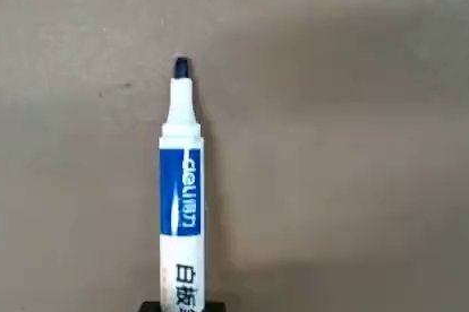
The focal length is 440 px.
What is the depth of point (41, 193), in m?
0.166
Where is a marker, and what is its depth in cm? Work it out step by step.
Location: (180, 140)
Opposite edges: (159, 253), (203, 253)
Size in the image = 203 − 159 = 44 px
True size ≈ 1.4 cm
Depth = focal length × true size ÷ size in the image = 440 × 1.4 ÷ 44 = 14.0 cm
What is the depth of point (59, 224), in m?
0.169
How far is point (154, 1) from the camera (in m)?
0.142
